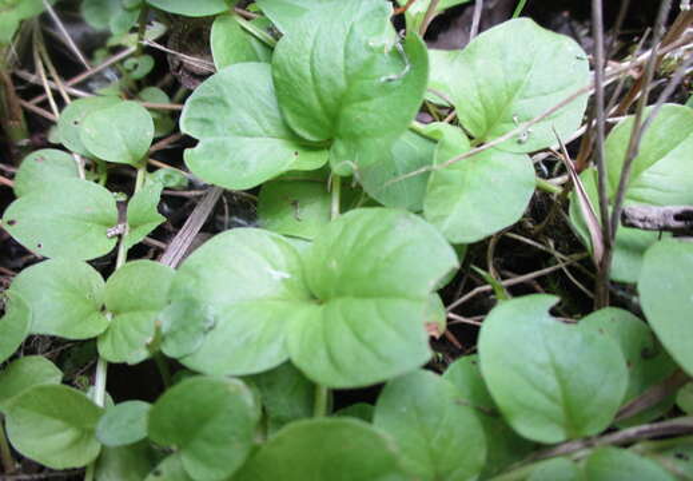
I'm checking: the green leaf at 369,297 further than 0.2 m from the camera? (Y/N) N
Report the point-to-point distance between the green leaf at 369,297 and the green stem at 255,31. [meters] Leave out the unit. 0.066
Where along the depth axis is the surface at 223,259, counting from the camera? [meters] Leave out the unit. 0.118
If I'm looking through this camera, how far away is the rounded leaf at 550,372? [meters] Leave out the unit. 0.110
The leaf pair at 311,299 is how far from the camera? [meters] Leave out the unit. 0.120
